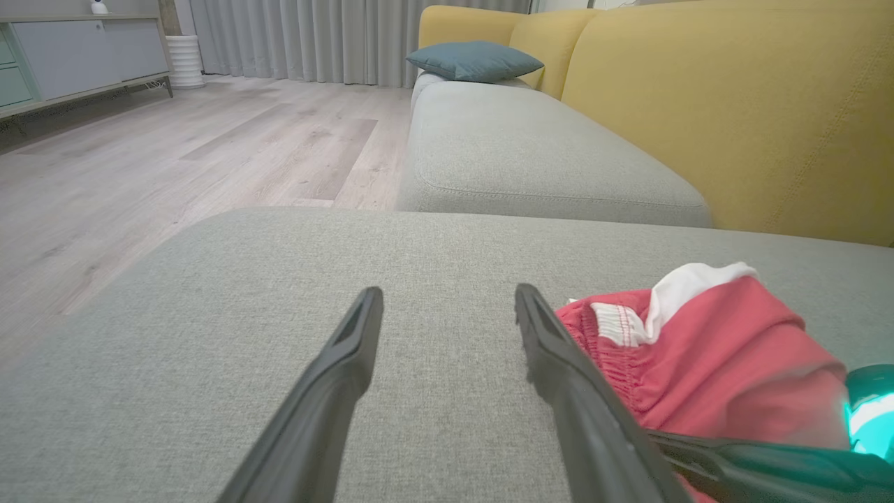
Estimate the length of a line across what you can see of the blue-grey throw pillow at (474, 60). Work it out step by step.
Physical size ~ 63.8 cm
Opposite edges: (408, 55), (542, 66)
Size in pixels = sqrt((542 - 408)**2 + (66 - 55)**2) = 134 px
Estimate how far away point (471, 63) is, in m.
1.433
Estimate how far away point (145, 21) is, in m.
1.985
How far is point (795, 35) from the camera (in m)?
0.508
